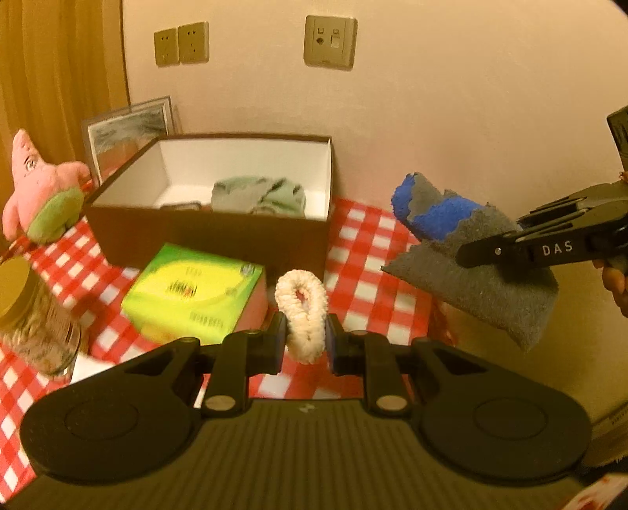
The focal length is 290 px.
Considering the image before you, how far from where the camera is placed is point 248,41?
0.427 metres

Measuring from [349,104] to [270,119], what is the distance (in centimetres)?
16.0

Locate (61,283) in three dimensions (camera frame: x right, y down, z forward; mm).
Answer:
(-404, 57, 354)

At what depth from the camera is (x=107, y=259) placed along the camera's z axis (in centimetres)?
38.2

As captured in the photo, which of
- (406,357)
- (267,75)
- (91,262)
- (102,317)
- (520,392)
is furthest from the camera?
(267,75)

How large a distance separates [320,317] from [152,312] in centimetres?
18.8

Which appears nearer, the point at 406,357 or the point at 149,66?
the point at 406,357

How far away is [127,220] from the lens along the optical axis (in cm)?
32.0

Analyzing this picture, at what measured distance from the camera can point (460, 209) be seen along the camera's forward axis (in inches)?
7.98

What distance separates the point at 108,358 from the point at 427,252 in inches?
14.43

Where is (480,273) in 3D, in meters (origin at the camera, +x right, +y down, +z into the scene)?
(0.126, 0.018, 0.184)

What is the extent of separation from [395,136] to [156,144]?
441 millimetres

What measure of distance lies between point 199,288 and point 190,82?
0.499 metres

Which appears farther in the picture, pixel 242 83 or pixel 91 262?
pixel 242 83

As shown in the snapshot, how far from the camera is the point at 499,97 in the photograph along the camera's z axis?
1.065 ft

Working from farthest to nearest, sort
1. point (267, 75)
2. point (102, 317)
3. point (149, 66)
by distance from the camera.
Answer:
point (149, 66), point (267, 75), point (102, 317)

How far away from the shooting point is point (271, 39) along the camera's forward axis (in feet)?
1.350

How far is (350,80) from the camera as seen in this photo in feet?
1.354

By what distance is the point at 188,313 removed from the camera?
0.247 metres

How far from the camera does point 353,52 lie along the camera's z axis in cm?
37.9

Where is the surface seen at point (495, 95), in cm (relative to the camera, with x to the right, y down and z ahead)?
(28.3, -23.0, 32.5)

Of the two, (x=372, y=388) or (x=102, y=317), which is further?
(x=102, y=317)

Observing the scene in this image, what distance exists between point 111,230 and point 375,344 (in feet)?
1.257
